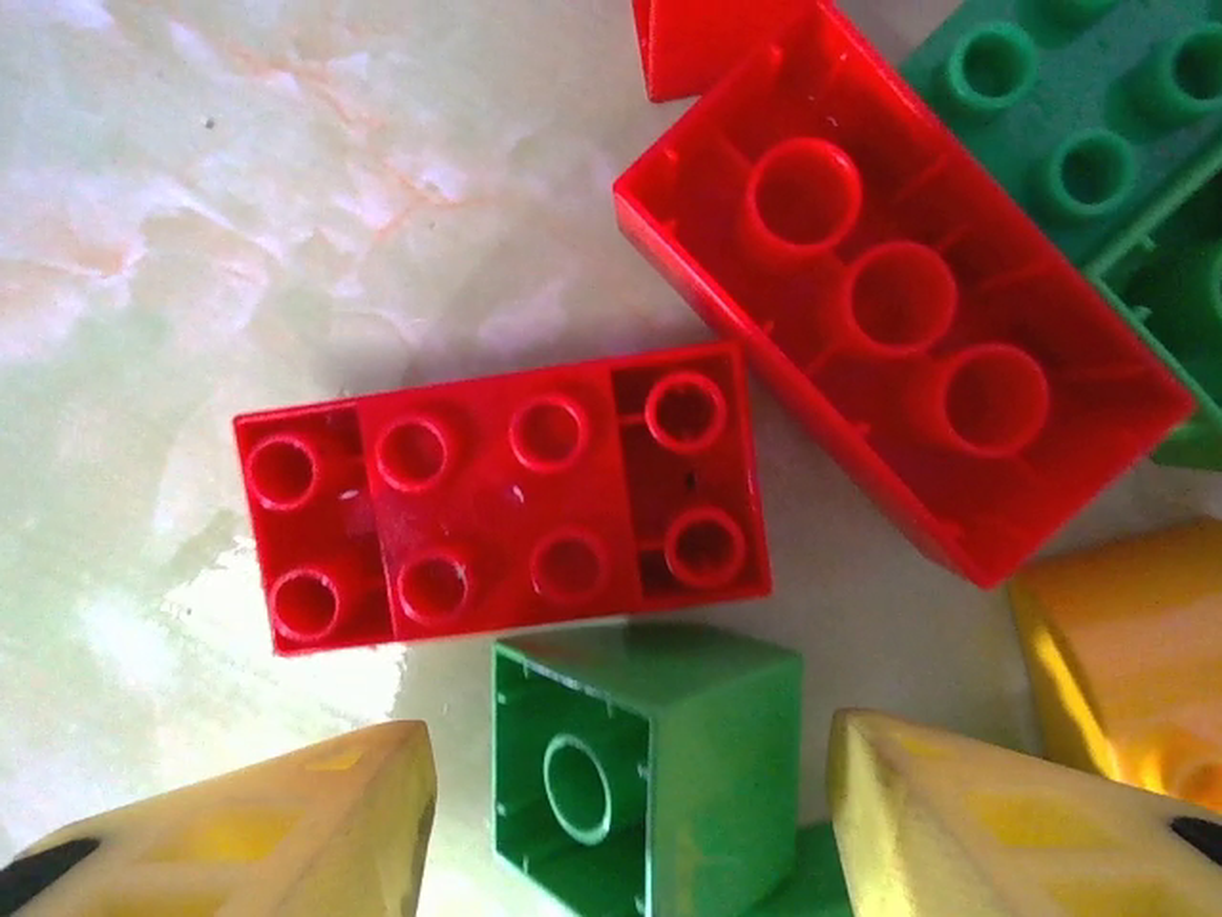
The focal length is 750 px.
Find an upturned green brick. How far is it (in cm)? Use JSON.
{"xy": [650, 698], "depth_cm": 8.6}
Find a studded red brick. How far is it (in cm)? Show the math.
Position in the image: (506, 497)
Endpoints: (256, 540), (755, 467)
Apparent span = √((755 − 256)² + (540 − 467)²) = 504 px
Actual span ≈ 6.2 cm
Depth = focal length × actual span ÷ apparent span = 750 × 6.2 ÷ 504 = 9.2 cm
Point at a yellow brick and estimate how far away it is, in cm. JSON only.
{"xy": [1127, 650], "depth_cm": 9.3}
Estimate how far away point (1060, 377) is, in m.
0.089
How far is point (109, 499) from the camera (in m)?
0.113
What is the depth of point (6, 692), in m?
0.116
